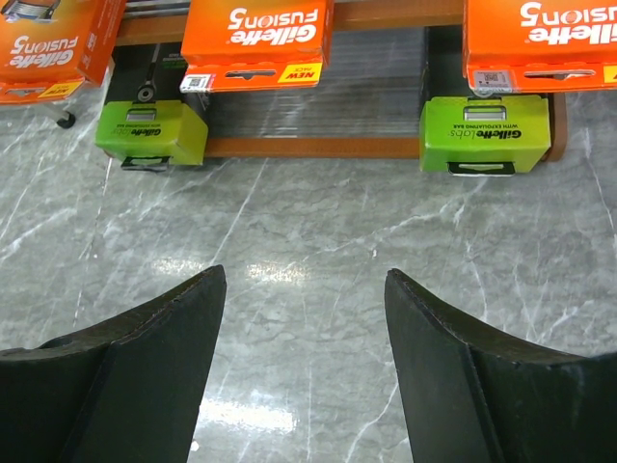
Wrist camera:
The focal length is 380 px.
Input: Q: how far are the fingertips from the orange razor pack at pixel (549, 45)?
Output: Something like 189 mm.
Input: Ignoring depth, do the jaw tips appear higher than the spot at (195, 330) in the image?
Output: Yes.
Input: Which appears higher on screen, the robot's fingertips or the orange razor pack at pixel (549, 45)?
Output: In the picture, the orange razor pack at pixel (549, 45) appears higher than the robot's fingertips.
